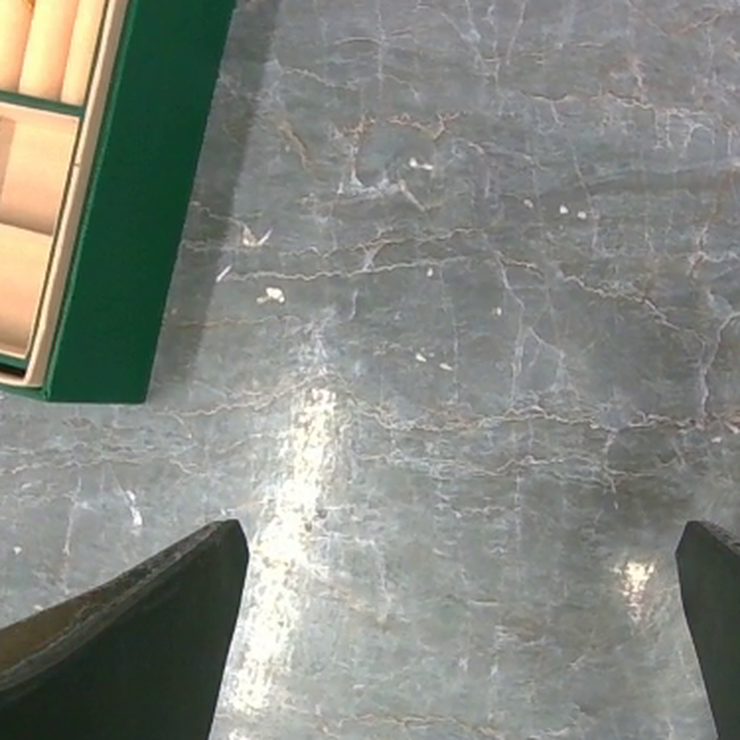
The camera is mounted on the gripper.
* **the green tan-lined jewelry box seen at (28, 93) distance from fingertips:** 9.0 inches
